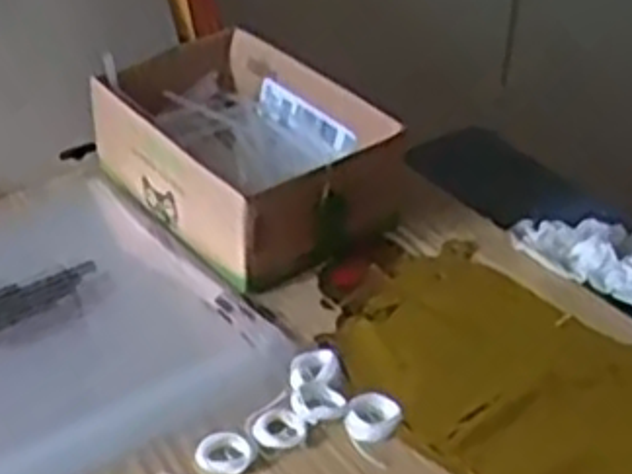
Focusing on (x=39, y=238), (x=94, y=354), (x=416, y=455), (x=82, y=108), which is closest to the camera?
(x=416, y=455)

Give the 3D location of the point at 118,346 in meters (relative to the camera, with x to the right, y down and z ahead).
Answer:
(-0.113, 0.063, 0.642)

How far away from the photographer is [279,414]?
1.934ft

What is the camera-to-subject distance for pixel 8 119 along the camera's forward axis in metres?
0.778

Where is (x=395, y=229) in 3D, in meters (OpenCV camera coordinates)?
(0.051, -0.005, 0.744)

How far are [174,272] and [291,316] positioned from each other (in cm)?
8.4

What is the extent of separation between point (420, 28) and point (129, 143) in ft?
1.683

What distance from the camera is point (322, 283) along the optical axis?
692mm

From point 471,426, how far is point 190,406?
148mm

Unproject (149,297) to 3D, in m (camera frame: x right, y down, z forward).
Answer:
(-0.100, 0.036, 0.675)

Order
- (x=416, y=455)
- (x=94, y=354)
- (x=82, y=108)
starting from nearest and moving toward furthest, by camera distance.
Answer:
(x=416, y=455) → (x=94, y=354) → (x=82, y=108)

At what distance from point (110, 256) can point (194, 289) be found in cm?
6.2

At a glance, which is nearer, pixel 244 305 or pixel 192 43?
pixel 244 305

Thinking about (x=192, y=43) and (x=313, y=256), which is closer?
(x=313, y=256)

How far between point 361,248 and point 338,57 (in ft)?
1.687

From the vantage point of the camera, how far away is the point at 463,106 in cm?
120.4

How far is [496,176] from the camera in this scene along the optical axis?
2.616 feet

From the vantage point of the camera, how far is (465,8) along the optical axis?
1150mm

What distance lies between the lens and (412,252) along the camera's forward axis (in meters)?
0.726

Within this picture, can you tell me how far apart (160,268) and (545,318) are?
0.766 feet

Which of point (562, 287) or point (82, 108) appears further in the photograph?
point (82, 108)

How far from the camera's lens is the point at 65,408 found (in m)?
0.604

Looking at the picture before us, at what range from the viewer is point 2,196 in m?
0.776
